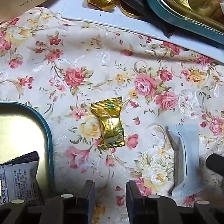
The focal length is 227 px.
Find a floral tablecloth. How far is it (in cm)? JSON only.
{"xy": [37, 77], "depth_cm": 23.4}
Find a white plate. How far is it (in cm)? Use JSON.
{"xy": [79, 11], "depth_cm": 23.7}
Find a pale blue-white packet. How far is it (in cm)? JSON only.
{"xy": [185, 160], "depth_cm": 25.2}
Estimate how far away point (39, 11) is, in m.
0.226
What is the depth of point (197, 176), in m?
0.253
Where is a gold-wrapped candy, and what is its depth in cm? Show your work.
Pixel: (108, 123)
Edges: (105, 99), (114, 147)
Size in the image = sqrt((114 - 105)^2 + (147 - 99)^2) = 49 px
Real size ≈ 5.1 cm
Distance = focal length * real size / size in the image = 227 * 5.1 / 49 = 23.6 cm
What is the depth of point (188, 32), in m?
0.258
